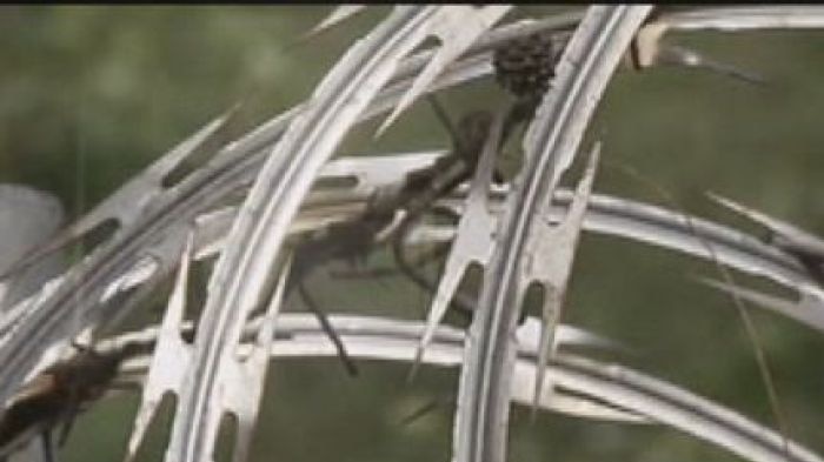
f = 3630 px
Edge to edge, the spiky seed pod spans 0.6 inches.
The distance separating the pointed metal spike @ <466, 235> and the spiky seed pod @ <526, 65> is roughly 1.7 inches.
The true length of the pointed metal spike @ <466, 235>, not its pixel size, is 2.4 inches.
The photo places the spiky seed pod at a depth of 31.3 inches.
